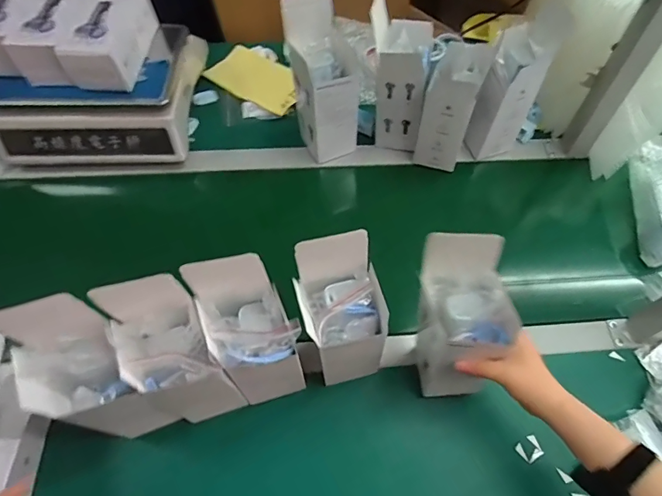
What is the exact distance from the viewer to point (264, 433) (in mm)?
546

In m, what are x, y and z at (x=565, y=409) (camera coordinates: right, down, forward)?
(0.234, 0.161, 0.417)

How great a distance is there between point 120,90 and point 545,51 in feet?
2.020

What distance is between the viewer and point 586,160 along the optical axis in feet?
2.451

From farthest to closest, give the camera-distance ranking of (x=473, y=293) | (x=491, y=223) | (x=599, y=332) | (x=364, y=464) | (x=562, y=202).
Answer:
(x=491, y=223) → (x=562, y=202) → (x=599, y=332) → (x=364, y=464) → (x=473, y=293)

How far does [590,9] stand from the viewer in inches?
23.60

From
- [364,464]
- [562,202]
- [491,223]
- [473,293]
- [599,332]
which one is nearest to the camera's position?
[473,293]

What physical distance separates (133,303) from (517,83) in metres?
0.579

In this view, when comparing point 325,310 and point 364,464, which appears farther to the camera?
point 364,464

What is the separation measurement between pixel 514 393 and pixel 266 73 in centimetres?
91.2

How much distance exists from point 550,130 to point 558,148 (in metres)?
0.037

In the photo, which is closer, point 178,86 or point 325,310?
point 325,310

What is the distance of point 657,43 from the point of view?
0.553 metres

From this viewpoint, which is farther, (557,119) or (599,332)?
(557,119)

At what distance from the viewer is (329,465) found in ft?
1.755

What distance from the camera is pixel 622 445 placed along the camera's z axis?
391 millimetres

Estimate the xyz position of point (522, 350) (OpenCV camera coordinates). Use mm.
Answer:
(196, 105, 432)

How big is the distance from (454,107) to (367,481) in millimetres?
508

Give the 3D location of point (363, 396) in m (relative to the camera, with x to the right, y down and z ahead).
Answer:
(0.043, 0.192, 0.566)

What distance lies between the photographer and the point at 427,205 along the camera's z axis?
0.919 m

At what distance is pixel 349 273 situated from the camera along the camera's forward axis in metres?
0.453

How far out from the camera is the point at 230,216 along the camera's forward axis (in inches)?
33.46

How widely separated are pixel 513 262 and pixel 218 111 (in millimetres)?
770
